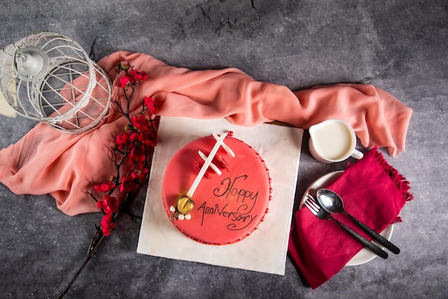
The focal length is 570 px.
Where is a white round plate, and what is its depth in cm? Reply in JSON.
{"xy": [363, 252], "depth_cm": 103.7}
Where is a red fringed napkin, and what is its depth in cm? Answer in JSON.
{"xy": [360, 201], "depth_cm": 105.1}
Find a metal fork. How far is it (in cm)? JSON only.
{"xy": [328, 216], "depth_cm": 103.7}
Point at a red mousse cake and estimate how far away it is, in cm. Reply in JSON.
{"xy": [216, 191], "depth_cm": 100.8}
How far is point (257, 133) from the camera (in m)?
1.078
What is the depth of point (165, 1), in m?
1.145
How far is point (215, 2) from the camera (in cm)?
114.2
